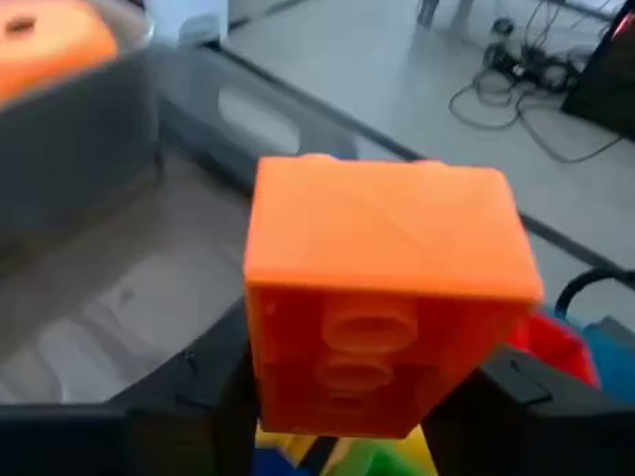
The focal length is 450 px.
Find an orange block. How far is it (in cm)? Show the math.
Location: (392, 281)
Opposite edges: (245, 291), (533, 307)
Span in the image = √((533 − 245)² + (307 − 291)²) = 288 px
Physical span ≈ 3.4 cm
Distance = focal length × physical span ÷ span in the image = 450 × 3.4 ÷ 288 = 5.3 cm
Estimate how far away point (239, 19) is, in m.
2.24
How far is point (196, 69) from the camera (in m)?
0.24
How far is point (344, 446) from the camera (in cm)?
12.4
